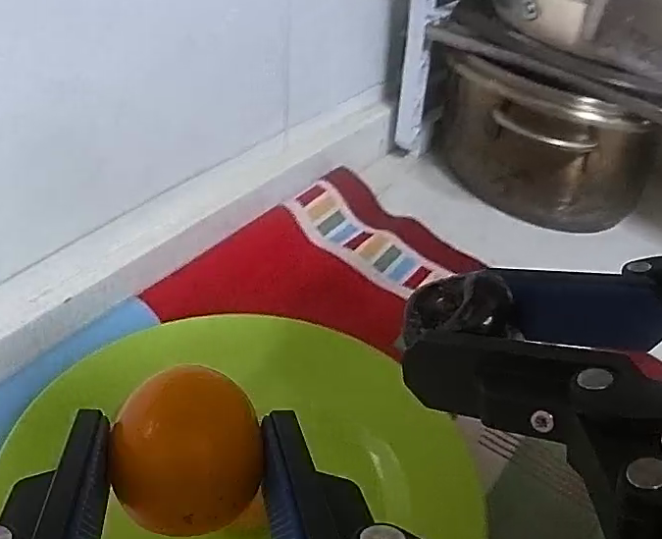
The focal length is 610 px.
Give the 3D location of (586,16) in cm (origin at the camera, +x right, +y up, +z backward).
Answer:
(18.9, 17.2, -37.2)

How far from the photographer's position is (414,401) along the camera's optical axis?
29.1cm

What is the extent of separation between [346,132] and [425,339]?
0.356 metres

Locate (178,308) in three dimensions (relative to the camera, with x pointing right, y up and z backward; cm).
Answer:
(-8.6, -2.2, -33.0)

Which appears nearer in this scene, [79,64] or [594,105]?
[79,64]

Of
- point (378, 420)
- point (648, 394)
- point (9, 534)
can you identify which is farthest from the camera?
point (378, 420)

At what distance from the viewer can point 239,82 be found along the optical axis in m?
0.354

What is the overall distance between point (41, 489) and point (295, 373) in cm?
22.3

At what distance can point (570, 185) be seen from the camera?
1.413 feet

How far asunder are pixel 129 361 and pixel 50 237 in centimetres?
7.6

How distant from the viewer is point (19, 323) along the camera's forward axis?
0.884ft

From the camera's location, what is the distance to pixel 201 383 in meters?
0.110

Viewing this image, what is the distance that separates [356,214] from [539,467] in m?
0.222

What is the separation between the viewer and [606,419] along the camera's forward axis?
91 millimetres

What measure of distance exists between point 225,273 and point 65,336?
10.4 centimetres

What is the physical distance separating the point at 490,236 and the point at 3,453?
0.357 metres

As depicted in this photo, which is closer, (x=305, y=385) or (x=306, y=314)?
(x=305, y=385)

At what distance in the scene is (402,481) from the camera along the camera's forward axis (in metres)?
0.264

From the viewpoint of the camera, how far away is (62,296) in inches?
11.35

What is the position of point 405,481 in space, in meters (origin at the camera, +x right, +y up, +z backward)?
(0.037, -0.096, -0.264)

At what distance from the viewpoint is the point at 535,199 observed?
0.448m

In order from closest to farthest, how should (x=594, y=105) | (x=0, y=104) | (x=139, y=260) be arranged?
(x=0, y=104), (x=139, y=260), (x=594, y=105)

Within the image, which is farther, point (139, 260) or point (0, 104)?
point (139, 260)
